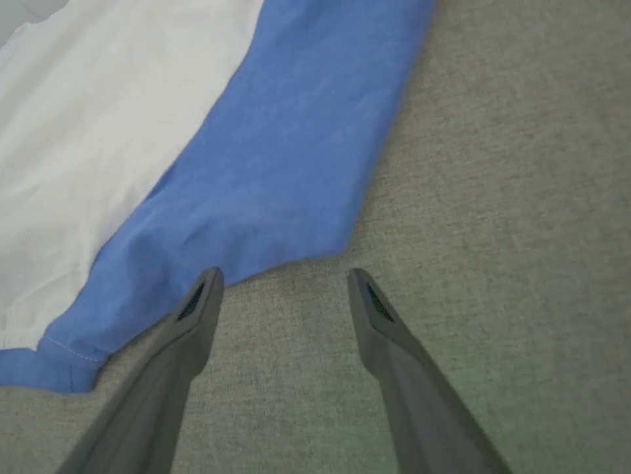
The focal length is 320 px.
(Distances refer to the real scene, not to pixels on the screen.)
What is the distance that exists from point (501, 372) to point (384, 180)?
0.243 feet

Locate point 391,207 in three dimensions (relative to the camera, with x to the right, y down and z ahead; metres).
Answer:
(0.028, -0.011, 0.124)

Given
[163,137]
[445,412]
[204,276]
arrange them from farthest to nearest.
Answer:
[163,137], [204,276], [445,412]

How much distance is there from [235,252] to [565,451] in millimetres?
118

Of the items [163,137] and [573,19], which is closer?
[573,19]

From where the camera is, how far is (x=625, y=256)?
103mm

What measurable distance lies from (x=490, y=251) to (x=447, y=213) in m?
0.019

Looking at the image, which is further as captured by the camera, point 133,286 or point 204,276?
point 133,286

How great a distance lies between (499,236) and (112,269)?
0.147 meters

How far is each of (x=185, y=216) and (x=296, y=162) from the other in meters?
0.048

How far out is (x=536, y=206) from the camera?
0.368 feet

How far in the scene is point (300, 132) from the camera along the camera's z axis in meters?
0.130

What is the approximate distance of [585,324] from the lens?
102 mm

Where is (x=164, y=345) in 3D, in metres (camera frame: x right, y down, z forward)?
(-0.036, 0.026, 0.074)

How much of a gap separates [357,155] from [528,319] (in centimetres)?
7.7

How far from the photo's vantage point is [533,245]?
10.9 centimetres

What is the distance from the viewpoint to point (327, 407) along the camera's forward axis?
0.366ft

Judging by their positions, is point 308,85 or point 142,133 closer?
point 308,85

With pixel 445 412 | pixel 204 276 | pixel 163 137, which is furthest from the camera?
pixel 163 137

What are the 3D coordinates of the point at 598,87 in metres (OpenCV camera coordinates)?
(0.099, -0.052, 0.118)

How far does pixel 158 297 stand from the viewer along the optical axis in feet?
0.412

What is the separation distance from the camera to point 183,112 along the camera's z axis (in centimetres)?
16.1

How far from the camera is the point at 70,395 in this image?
0.139m
